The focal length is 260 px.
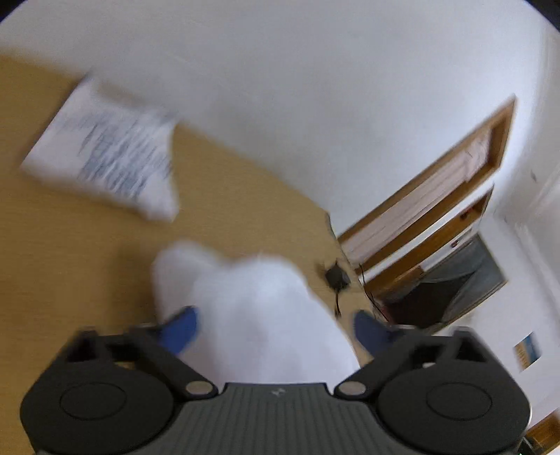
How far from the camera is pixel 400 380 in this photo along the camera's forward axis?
0.058 m

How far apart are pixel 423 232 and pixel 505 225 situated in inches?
74.64

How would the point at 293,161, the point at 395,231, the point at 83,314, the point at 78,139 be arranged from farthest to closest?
1. the point at 395,231
2. the point at 293,161
3. the point at 78,139
4. the point at 83,314

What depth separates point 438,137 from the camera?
886 millimetres

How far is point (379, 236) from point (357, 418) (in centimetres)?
159.0

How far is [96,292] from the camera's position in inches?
7.05

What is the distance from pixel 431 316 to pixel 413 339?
3.251m

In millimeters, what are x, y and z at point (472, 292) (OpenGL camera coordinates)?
(2294, -592, -2495)

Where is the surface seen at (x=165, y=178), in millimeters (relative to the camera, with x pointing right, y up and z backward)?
(-155, 87, -319)

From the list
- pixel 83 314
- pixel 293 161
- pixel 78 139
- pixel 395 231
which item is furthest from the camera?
pixel 395 231

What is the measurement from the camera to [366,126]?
2.429ft

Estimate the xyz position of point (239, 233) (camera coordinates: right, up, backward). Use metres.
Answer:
(-0.066, 0.015, -0.415)

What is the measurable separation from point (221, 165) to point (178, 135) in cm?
11.0

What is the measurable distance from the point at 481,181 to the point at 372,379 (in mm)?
1937

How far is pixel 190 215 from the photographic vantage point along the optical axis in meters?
0.346

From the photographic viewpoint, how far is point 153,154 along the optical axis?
1.060 feet

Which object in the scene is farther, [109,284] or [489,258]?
[489,258]

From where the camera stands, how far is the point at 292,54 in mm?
486

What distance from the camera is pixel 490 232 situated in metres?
2.442

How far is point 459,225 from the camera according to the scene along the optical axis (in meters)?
1.987

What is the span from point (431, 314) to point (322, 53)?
305.8 centimetres

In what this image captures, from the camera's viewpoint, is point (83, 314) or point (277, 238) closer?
point (83, 314)

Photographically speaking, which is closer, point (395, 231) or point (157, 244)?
point (157, 244)
